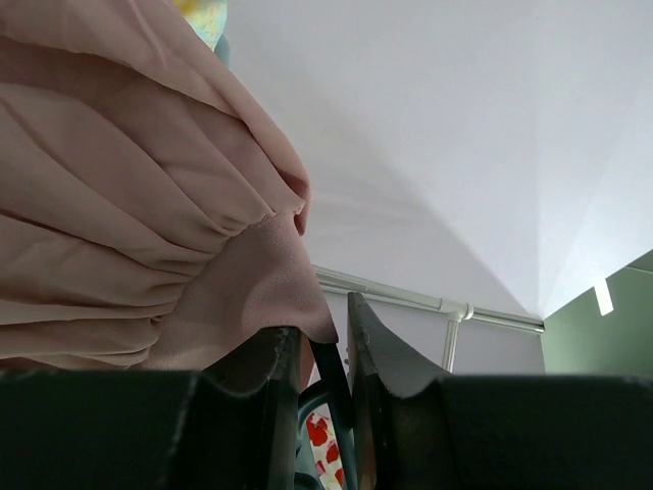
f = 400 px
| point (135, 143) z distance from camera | 135 millimetres |
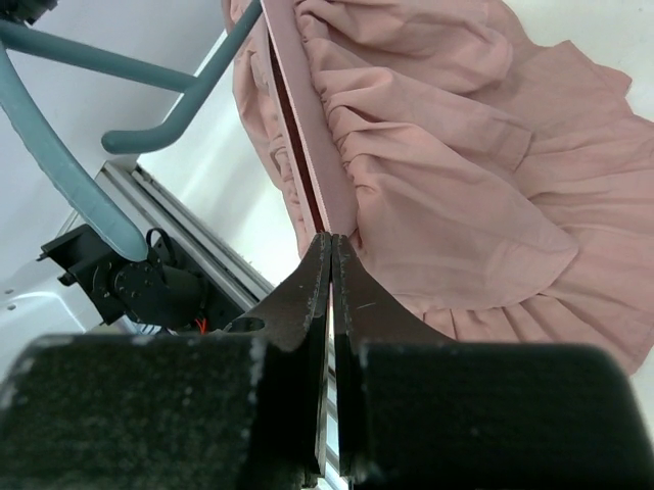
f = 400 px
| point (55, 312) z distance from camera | 316 millimetres |
